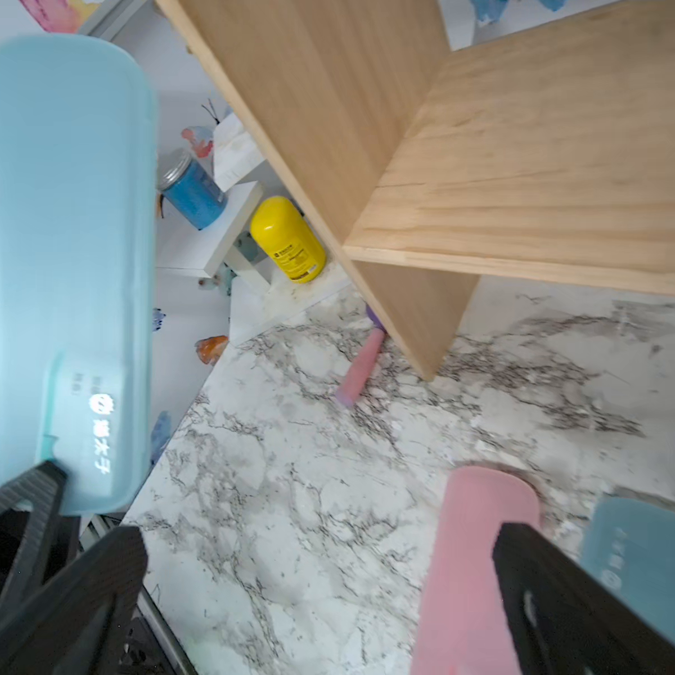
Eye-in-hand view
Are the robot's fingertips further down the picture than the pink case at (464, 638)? No.
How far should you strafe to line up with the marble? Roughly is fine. The horizontal offset in the image from the tool tip to the marble is 0.29 metres to the right.
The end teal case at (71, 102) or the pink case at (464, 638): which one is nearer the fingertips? The jaws are nearer to one of the end teal case at (71, 102) and the pink case at (464, 638), namely the end teal case.
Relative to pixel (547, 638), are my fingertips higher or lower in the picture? In the picture, the fingertips appear higher than pixel (547, 638).
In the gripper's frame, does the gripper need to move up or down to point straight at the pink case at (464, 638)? In the gripper's own frame, the vertical direction toward the pink case at (464, 638) is down.
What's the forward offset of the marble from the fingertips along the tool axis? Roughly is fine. Moving straight along its axis, the tool tip reaches the level of the marble after 0.19 metres.
